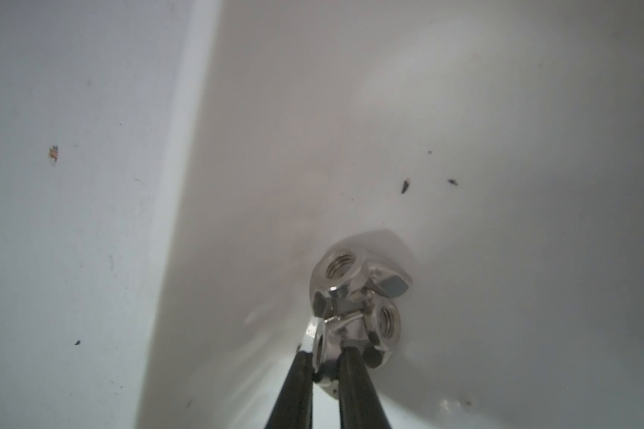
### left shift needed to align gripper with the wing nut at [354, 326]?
no

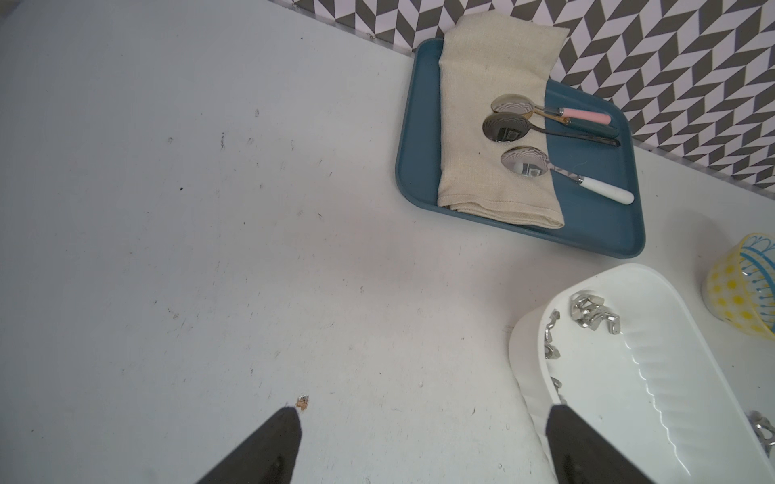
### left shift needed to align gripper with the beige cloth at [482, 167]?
no

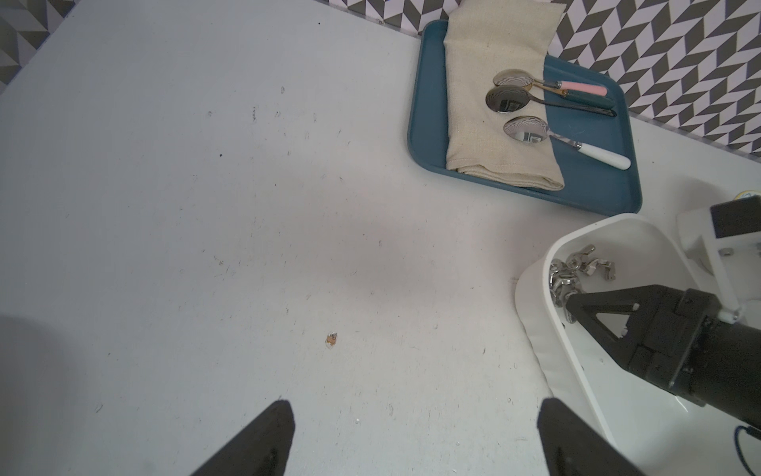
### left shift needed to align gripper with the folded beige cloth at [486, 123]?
no

